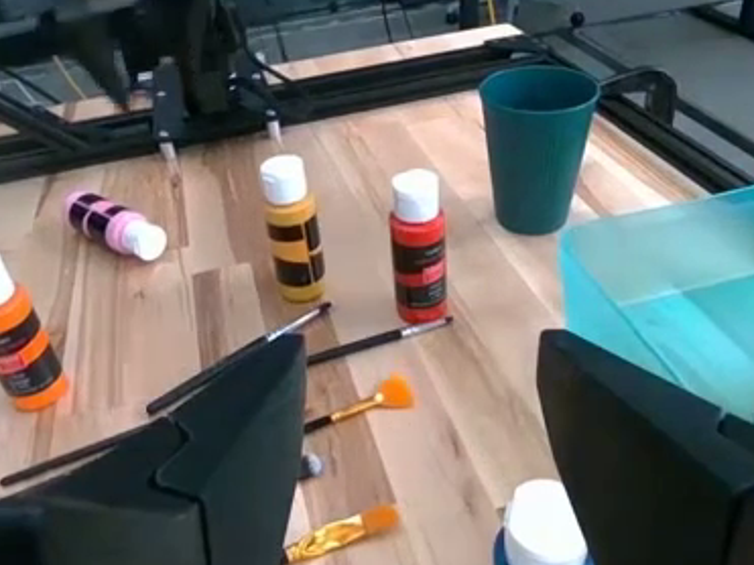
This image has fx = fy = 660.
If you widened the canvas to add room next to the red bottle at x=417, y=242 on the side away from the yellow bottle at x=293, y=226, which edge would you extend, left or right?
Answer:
right
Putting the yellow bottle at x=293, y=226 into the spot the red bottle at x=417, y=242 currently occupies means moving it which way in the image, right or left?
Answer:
right
